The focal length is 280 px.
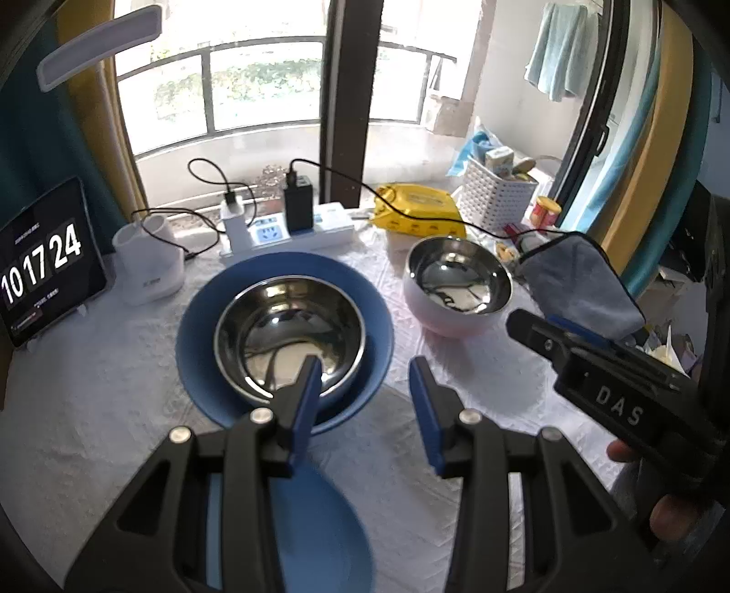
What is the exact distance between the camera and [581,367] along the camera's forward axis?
7.1 cm

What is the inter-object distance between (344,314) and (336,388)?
0.229 ft

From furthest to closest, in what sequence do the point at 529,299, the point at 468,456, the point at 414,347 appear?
the point at 529,299
the point at 414,347
the point at 468,456

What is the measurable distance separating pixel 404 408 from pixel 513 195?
34.6 cm

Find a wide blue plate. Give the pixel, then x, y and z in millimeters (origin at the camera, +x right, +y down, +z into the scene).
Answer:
(196, 329), at (-134, 28, 196)

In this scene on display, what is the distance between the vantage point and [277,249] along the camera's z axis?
348 mm

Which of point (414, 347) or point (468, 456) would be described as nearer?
point (468, 456)

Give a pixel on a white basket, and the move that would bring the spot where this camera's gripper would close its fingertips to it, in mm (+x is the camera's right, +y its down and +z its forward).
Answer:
[497,192], offset (200, -186, 232)

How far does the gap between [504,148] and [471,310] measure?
0.879 feet

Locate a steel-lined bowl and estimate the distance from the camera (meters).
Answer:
[292, 329], 0.234 meters

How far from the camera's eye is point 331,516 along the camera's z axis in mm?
151

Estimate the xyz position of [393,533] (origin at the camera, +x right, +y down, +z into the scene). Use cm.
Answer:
(2.5, 19.4, 16.3)

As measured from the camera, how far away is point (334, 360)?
0.720 ft

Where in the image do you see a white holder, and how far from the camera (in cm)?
(146,269), 28.9 cm

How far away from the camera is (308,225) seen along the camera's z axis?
35.9cm

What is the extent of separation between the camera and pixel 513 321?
0.470ft

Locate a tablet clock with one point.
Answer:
(41, 269)

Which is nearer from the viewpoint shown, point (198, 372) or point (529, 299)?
point (198, 372)

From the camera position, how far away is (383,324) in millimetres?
212

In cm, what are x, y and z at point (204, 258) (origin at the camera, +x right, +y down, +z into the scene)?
(-22.1, -4.9, 34.4)

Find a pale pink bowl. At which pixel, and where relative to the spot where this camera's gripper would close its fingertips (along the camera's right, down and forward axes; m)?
(456, 283), offset (0.103, -0.046, 0.164)

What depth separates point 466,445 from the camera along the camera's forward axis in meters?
0.069

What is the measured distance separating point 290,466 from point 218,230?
0.364 meters
